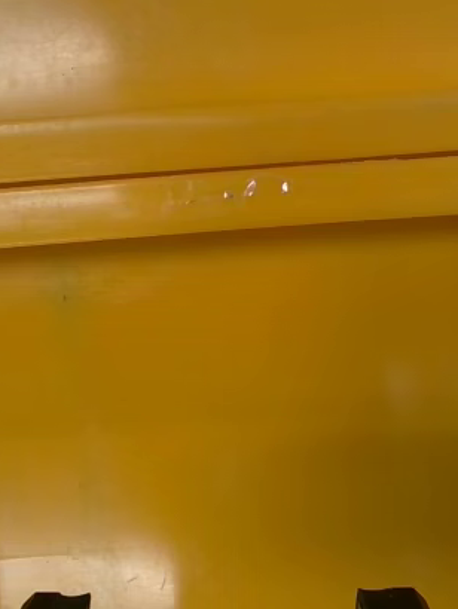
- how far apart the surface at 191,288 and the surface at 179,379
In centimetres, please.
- about 3.7 centimeters
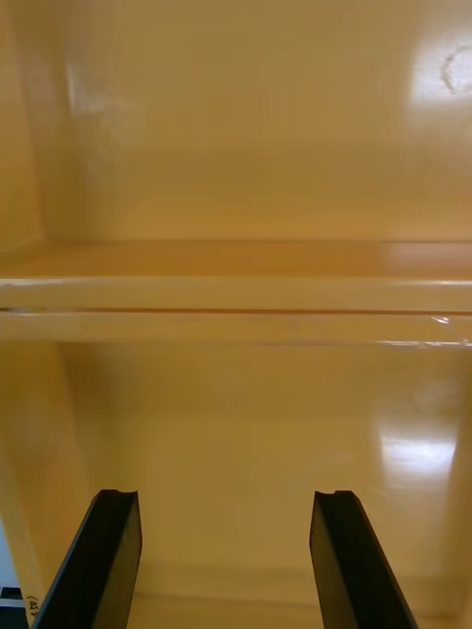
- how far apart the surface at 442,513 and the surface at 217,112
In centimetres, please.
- about 31.5 centimeters
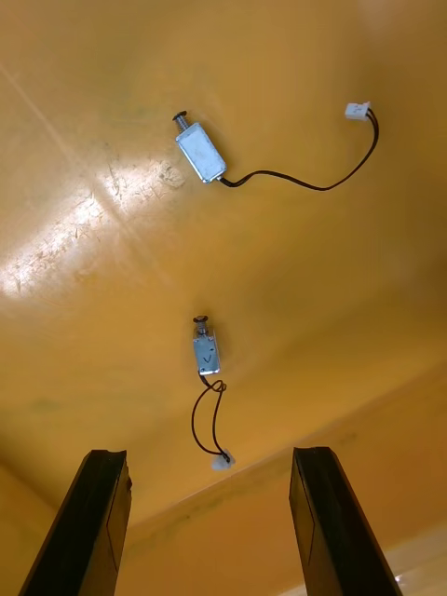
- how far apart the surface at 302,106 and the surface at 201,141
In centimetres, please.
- about 4.3 centimeters
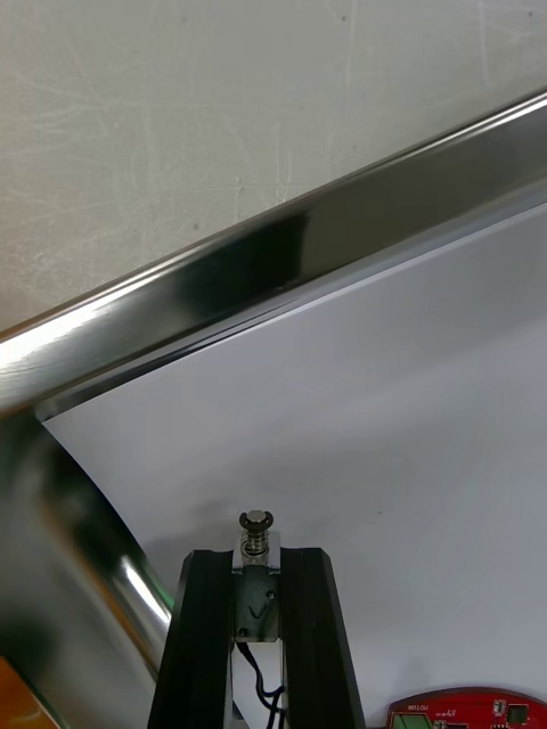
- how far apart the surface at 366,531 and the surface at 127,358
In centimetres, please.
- about 7.9 centimeters
